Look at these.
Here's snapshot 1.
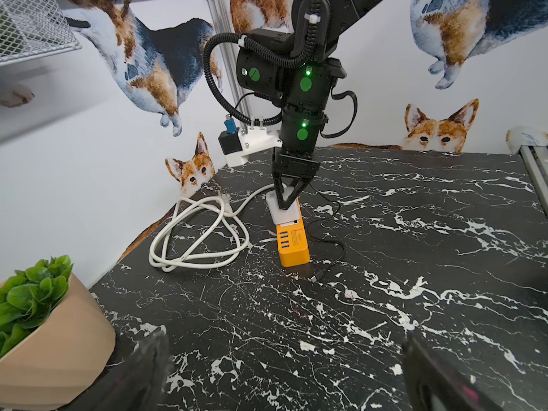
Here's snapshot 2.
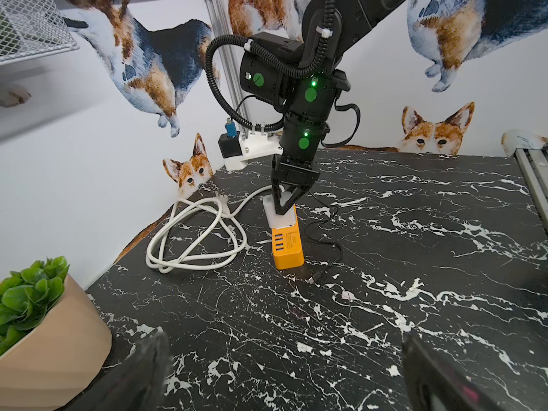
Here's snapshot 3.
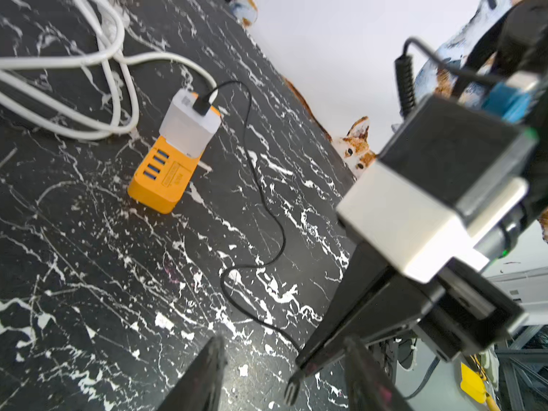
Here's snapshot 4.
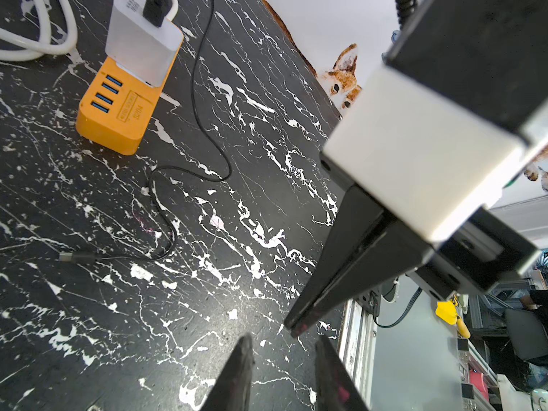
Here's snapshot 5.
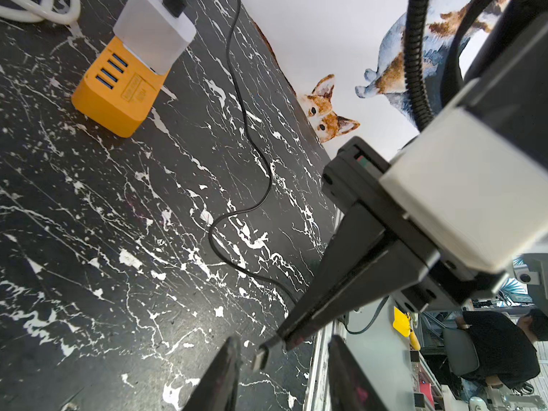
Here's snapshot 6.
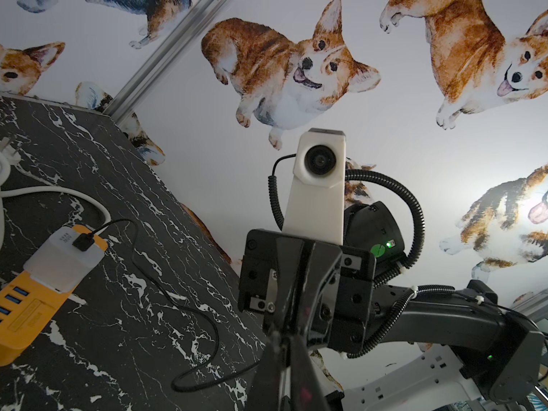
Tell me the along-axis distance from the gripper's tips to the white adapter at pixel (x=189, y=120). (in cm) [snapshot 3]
20.4 centimeters.
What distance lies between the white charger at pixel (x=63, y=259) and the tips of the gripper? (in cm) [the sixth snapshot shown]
28.1 centimeters.
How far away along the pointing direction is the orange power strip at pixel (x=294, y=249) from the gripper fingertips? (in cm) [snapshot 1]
26.0 centimeters.
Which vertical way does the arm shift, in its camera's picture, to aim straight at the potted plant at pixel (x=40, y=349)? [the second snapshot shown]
Down.
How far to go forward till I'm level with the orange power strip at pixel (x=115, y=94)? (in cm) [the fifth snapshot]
16.4 centimeters.
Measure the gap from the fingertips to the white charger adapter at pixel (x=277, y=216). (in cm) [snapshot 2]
32.5 centimeters.
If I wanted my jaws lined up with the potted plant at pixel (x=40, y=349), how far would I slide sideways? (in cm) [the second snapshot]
Left 25.6 centimeters.
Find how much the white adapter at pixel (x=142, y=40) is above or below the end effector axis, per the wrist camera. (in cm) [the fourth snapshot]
Up 11.7 centimeters.
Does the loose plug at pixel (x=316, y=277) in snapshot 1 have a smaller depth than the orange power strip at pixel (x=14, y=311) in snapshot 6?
No.
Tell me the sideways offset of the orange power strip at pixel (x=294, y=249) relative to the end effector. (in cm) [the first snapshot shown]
Right 1.3 centimeters.
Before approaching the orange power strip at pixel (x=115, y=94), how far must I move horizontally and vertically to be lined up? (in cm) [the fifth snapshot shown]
Left 14.4 centimeters, up 7.8 centimeters.
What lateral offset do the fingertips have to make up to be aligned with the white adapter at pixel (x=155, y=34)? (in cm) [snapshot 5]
Left 11.6 centimeters.
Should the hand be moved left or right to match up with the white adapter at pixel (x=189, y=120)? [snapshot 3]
Left.
